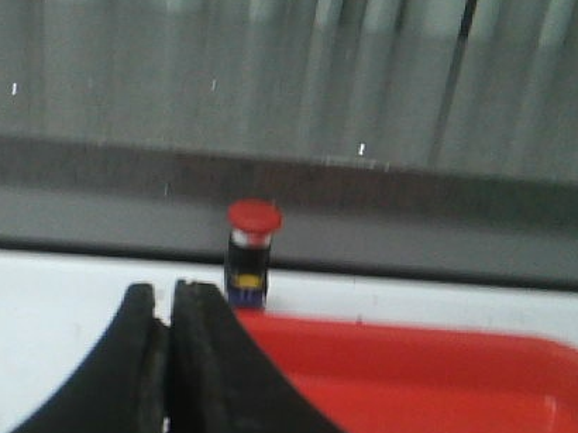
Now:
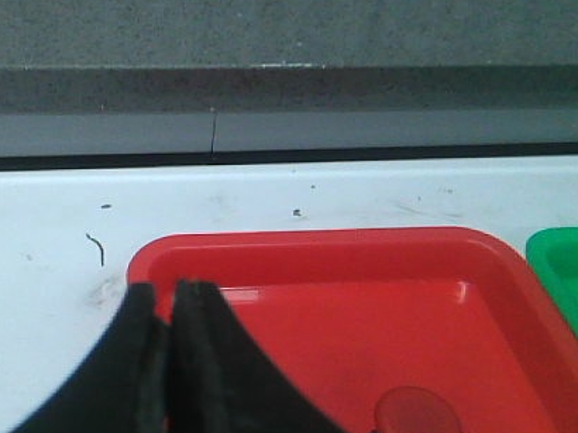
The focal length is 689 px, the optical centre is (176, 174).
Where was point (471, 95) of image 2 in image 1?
[539, 214]
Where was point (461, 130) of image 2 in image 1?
[529, 255]
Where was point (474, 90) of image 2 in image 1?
[542, 210]
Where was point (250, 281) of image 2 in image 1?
[313, 372]
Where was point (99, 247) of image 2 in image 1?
hidden
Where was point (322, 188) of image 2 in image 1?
[384, 299]
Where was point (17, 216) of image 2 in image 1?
[68, 293]
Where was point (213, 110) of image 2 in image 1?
[275, 207]
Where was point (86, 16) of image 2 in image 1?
[155, 114]
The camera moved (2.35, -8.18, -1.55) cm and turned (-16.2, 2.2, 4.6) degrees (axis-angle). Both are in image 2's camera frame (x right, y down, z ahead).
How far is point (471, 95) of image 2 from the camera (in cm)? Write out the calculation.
Match in image 1: (539, 214)
Lens distortion: small
Without the rotation = (539, 214) rotated by (16.2, -2.2, -4.6) degrees = (510, -11)
Shift in y = -11 - 95 = -106 px
Pixels from centre = -11 - 174 = -185 px
Depth = (focal length × move down - pixels from centre × move ahead) / shift = (689 × (-8.18) - (-185) × (-1.55)) / (-106) = (-5636.02 - 286.75) / (-106) = -5922.77 / (-106) = 55.9 cm
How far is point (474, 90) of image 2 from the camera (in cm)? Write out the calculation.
Match in image 1: (542, 210)
Lens distortion: small
Without the rotation = (542, 210) rotated by (16.2, -2.2, -4.6) degrees = (513, -16)
Shift in y = -16 - 90 = -106 px
Pixels from centre = -16 - 174 = -190 px
Depth = (focal length × move down - pixels from centre × move ahead) / shift = (689 × (-8.18) - (-190) × (-1.55)) / (-106) = (-5636.02 - 294.5) / (-106) = -5930.52 / (-106) = 55.9 cm
